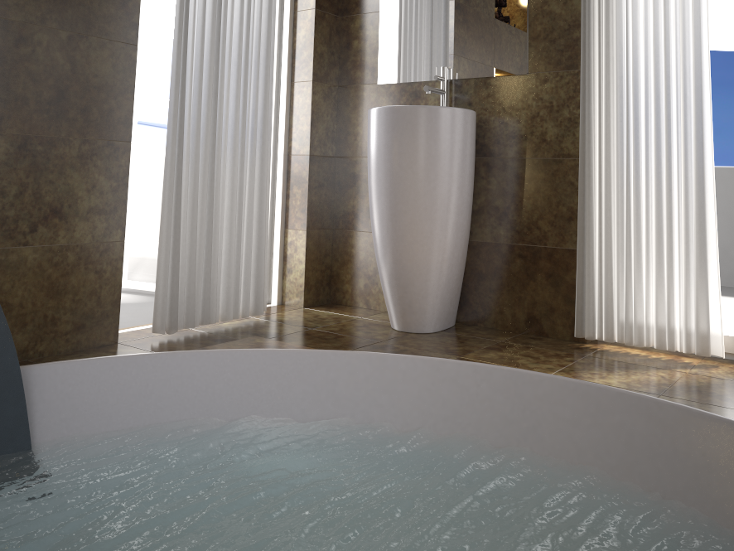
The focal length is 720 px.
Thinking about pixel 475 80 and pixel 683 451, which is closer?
pixel 683 451

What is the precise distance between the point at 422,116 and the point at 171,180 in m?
0.99

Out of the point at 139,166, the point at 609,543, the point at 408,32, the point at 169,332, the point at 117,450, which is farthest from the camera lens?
the point at 139,166

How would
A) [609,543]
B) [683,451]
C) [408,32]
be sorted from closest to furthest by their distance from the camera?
[609,543], [683,451], [408,32]

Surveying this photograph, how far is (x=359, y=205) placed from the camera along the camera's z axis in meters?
3.48

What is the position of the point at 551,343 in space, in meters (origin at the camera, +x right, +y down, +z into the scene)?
(0.71, 0.25, 2.89)

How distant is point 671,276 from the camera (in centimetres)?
264

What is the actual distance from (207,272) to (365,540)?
6.13 ft

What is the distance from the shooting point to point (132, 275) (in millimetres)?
3922

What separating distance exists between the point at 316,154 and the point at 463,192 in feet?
2.85

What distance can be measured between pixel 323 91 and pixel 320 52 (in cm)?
19

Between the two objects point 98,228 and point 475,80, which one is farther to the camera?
point 475,80

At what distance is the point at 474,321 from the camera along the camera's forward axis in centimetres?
318

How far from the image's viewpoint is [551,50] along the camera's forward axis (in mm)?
2838

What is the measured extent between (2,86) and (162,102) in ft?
5.29

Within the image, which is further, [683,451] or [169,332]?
[169,332]

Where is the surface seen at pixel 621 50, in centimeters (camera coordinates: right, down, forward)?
(98, -85, 264)

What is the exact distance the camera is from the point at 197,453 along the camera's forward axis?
1437mm

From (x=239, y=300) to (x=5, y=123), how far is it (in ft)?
3.95

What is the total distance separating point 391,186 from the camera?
9.32 ft

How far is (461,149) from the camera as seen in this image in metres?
2.83

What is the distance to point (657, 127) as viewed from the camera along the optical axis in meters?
2.60

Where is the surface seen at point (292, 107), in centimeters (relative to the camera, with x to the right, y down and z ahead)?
(-36, -81, 342)
